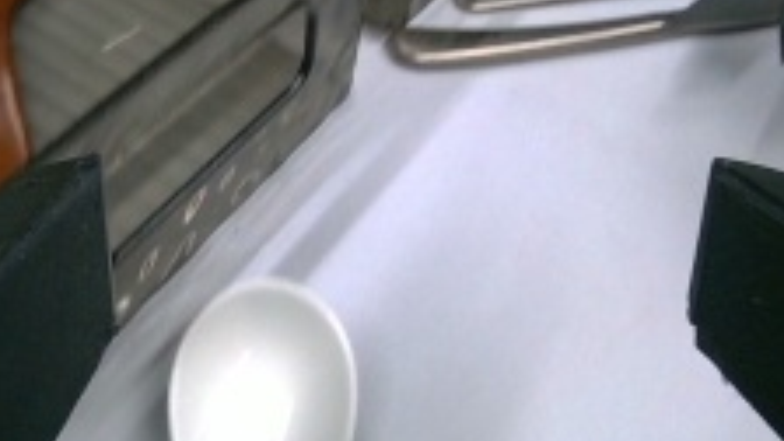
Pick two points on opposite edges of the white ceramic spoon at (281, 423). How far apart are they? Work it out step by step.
Actual size ~ 4.1 cm
Opposite edges: (169, 423), (355, 423)
Apparent size = 355 - 169 = 186 px
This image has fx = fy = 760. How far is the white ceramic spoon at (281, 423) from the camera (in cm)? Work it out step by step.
Depth = focal length * actual size / apparent size = 760 * 4.1 / 186 = 16.8 cm
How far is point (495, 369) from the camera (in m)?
0.20
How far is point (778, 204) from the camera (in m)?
0.08
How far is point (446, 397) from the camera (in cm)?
19.1
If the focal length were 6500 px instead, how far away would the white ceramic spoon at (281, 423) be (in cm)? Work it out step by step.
Depth = focal length * actual size / apparent size = 6500 * 4.1 / 186 = 143.3 cm
